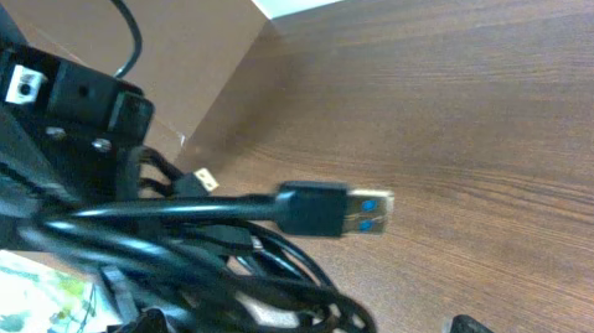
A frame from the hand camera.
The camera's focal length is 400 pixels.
1. So which is further, the spot at (94, 102) or the spot at (490, 307)?
The spot at (490, 307) lies farther out.
2. what is distance of the spot at (583, 324) to the camera
Use millimetres.
That's 314 millimeters.
3. From the camera's point of view, is the spot at (422, 58) or the spot at (456, 258) farther away?
I think the spot at (422, 58).
4. From the camera, how far is the spot at (491, 214)? Use millimetres.
I'd say 418 millimeters.
